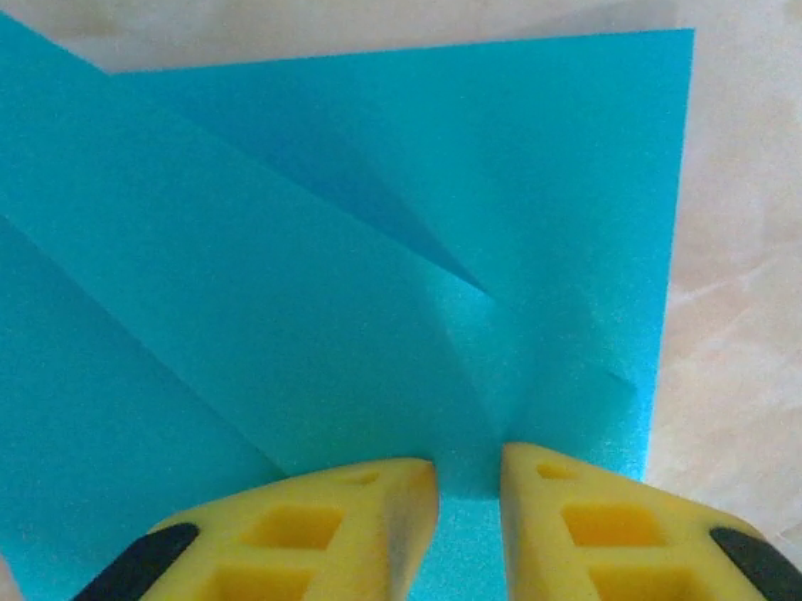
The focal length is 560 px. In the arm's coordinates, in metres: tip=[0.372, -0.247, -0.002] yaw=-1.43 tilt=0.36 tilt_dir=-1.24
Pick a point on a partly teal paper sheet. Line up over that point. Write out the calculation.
Partly teal paper sheet: pixel (393, 253)
Spot straight below the gripper: (450, 468)
Offset right in the image ~ -0.009 m
Offset up in the image ~ 0.040 m
Image right, in the arm's axes = (cos(yaw), sin(yaw)) = (cos(-1.43), sin(-1.43)) = (0.140, -0.990)
Image up, in the arm's axes = (-sin(yaw), cos(yaw)) = (0.990, 0.140)
Move = offset right * image right + offset up * image up = -0.009 * (0.140, -0.990) + 0.040 * (0.990, 0.140) = (0.038, 0.015) m
Target = tip + move = (0.372, -0.247) + (0.038, 0.015) = (0.410, -0.232) m
Distance to move = sqrt(0.038**2 + 0.015**2) = 0.041 m
Lined up to begin with (within 0.02 m)? 0.041 >= 0.02, so no
